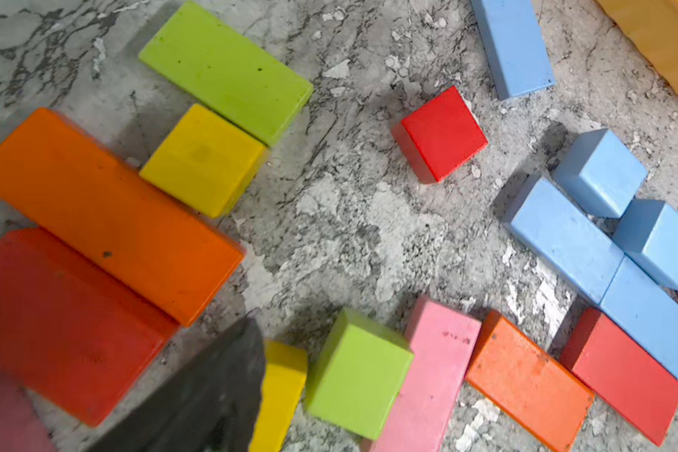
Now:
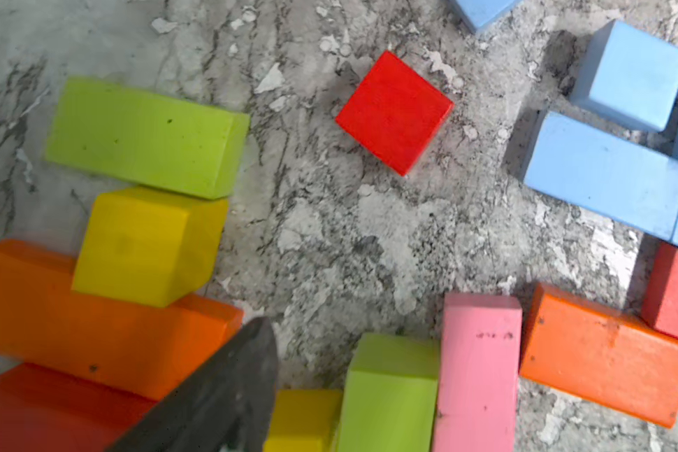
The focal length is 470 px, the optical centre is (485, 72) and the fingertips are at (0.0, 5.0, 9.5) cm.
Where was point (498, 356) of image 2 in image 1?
[454, 356]
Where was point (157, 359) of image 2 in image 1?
[168, 267]
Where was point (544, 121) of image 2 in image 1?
[535, 183]
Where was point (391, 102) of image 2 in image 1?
[446, 124]
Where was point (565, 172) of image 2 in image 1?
[540, 226]
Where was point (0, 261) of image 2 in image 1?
[55, 127]
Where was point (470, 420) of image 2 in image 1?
[418, 405]
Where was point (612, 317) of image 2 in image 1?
[543, 352]
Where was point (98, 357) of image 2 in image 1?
[113, 246]
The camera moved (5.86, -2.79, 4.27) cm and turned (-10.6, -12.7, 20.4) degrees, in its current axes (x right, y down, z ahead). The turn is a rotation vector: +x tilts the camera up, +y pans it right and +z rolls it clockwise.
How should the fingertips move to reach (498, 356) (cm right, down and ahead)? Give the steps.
Match in image 1: (454, 356)
Lens distortion: small
With the camera's turn undone = (454, 356) rotated by (10.6, 12.7, -20.4) degrees = (636, 232)
Disparity in x = 636 - 498 = 138 px
Pixels from centre = 636 - 485 = 151 px
Depth = (focal length * move right - pixels from centre * move ahead) / disparity = (470 * 5.86 - 151 * 4.27) / 138 = (2754.2 - 644.77) / 138 = 2109.43 / 138 = 15.3 cm
Right of the camera ~ 0.4 cm
Down from the camera ~ 8.7 cm
From the fingertips = (right, down, depth) - fingertips = (0.4, 8.7, 15.3) - (0.0, 5.0, 9.5) = (0.4, 3.7, 5.8) cm
Would the fingertips close on that exact spot? no
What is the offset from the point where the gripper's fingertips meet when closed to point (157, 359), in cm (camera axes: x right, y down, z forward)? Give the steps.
Match in image 1: (168, 267)
Lens distortion: small
With the camera's turn undone = (168, 267) rotated by (10.6, 12.7, -20.4) degrees = (372, 224)
Disparity in x = 372 - 157 = 215 px
Pixels from centre = 372 - 485 = -113 px
Depth = (focal length * move right - pixels from centre * move ahead) / disparity = (470 * 5.86 - (-113) * 4.27) / 215 = (2754.2 - (-482.51)) / 215 = 3236.71 / 215 = 15.1 cm
Right of the camera ~ -10.6 cm
Down from the camera ~ 8.7 cm
From the fingertips = (right, down, depth) - fingertips = (-10.6, 8.7, 15.1) - (0.0, 5.0, 9.5) = (-10.6, 3.7, 5.6) cm
Would the fingertips close on that exact spot? no
